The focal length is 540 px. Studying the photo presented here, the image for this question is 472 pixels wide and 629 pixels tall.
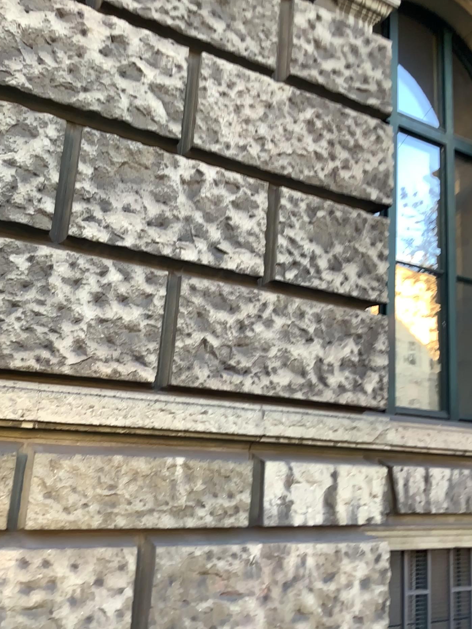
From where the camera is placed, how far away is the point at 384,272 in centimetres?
270

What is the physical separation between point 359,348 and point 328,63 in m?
1.45

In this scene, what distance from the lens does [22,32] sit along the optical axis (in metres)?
1.99

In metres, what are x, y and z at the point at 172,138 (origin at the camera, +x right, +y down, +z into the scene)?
(-0.27, -0.73, 2.23)

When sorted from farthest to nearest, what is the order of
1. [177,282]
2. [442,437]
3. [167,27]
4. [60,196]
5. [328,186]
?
1. [442,437]
2. [328,186]
3. [167,27]
4. [177,282]
5. [60,196]

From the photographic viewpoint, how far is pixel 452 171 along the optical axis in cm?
388

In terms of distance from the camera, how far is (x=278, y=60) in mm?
2585

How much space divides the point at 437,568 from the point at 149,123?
2.92 metres

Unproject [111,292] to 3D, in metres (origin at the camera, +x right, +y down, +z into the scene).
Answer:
(-0.46, -0.08, 2.00)

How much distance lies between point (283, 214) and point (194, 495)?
125 centimetres

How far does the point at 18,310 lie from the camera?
1830 millimetres

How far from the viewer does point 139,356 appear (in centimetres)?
202

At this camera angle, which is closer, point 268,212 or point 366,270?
point 268,212

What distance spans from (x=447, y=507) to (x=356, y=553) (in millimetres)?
962

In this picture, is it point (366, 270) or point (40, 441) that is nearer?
point (40, 441)

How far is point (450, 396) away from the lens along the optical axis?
11.6ft

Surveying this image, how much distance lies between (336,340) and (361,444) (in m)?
0.48

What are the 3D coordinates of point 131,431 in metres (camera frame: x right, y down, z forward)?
(-0.39, 0.44, 2.00)

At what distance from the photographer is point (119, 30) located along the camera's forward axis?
218cm

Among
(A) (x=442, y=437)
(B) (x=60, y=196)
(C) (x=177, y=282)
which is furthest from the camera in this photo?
(A) (x=442, y=437)

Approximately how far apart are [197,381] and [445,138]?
2929 millimetres

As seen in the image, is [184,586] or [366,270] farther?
[366,270]

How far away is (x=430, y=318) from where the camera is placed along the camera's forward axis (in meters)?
3.67
